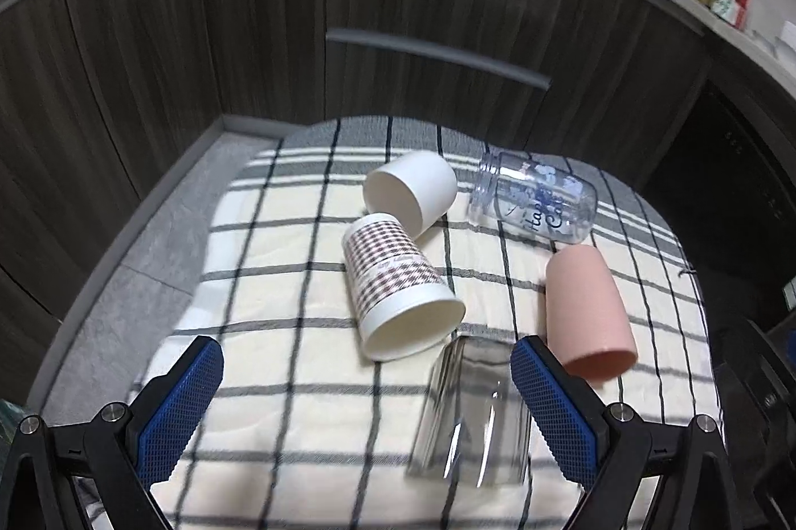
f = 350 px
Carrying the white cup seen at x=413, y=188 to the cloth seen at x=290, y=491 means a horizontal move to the left in the frame.
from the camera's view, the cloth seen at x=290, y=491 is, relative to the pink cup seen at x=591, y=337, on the left.
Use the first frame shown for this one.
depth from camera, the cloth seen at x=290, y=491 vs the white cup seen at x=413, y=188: closer
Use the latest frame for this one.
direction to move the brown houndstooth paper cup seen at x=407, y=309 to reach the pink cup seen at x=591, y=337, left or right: right
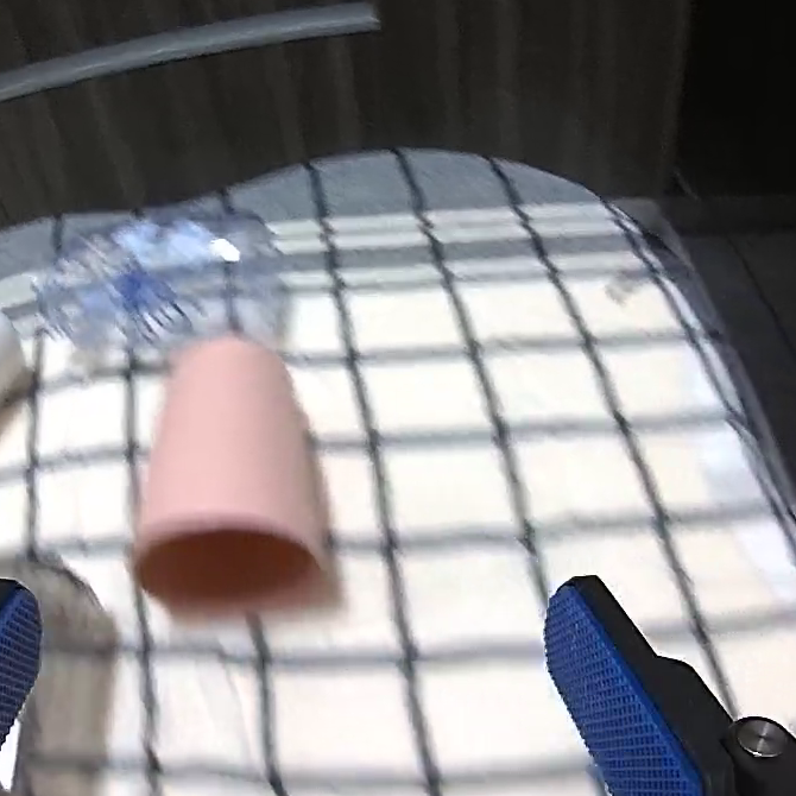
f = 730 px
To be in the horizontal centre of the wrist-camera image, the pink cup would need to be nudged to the right.
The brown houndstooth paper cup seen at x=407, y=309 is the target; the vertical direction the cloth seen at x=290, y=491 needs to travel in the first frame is up.
